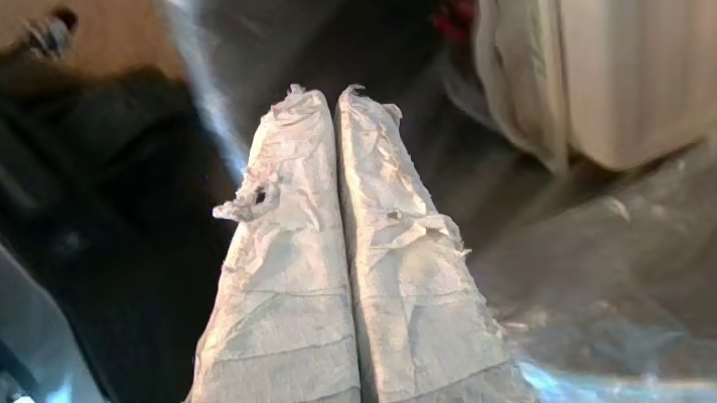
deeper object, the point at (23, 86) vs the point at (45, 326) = the point at (23, 86)
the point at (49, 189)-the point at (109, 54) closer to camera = the point at (49, 189)
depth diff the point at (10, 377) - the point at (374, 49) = 228mm
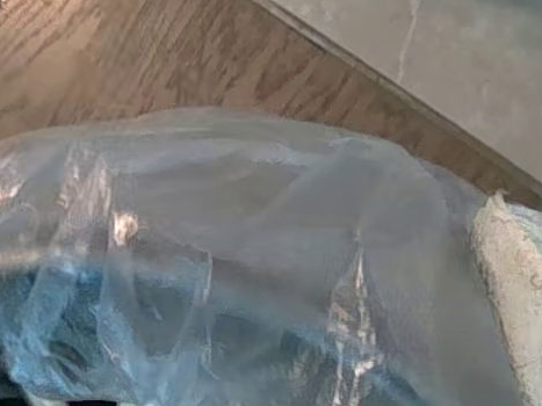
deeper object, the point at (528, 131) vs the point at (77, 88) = the point at (77, 88)
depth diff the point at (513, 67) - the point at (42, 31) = -72mm
